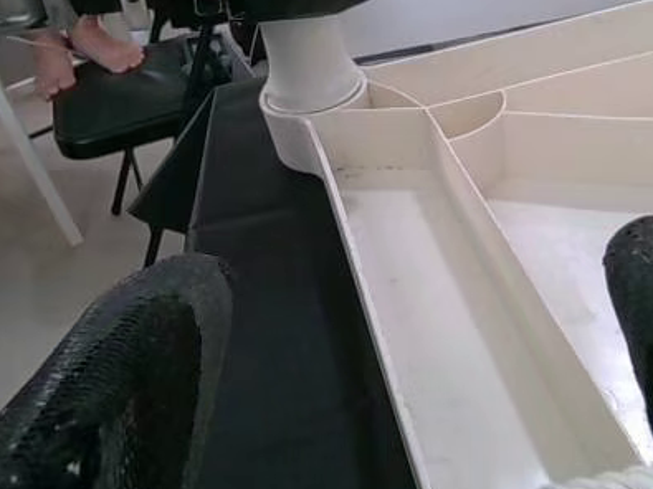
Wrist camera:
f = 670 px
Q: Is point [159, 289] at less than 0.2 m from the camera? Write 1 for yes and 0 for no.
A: 1
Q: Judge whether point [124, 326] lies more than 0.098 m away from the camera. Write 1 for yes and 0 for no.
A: 0
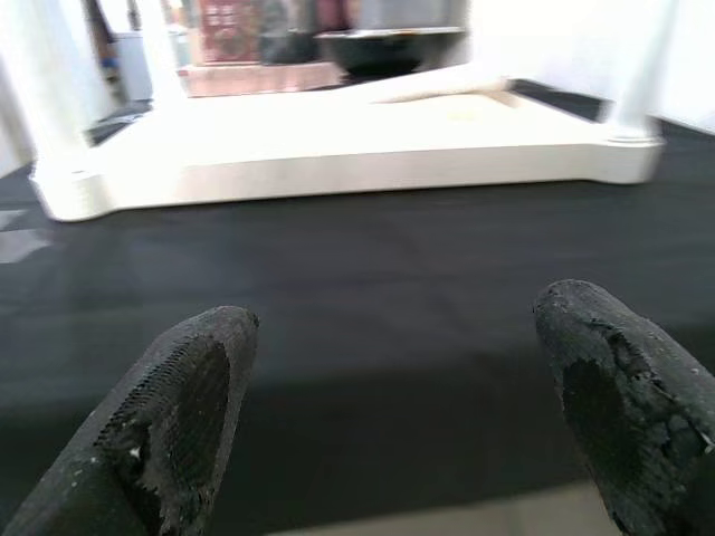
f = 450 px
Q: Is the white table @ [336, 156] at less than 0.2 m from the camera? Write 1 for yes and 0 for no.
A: 0
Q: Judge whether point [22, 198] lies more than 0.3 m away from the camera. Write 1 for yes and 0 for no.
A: 1
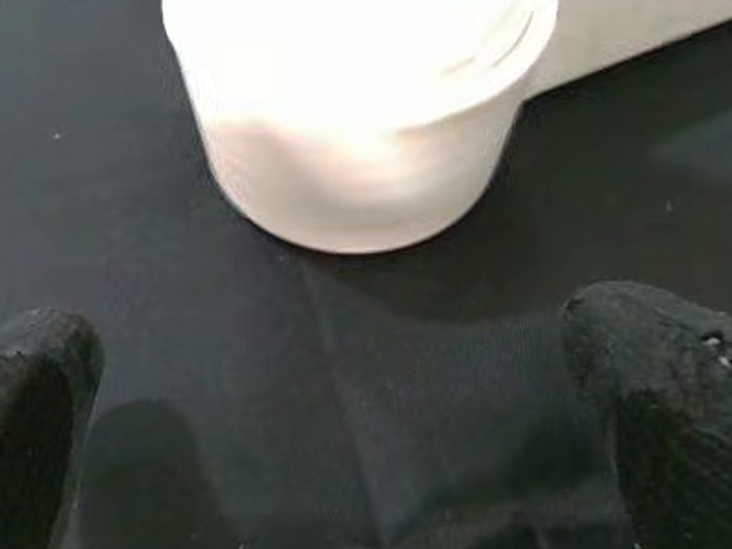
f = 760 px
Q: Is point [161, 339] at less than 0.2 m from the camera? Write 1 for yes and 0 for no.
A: 1
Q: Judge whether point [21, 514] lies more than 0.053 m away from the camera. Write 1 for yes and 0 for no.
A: 1
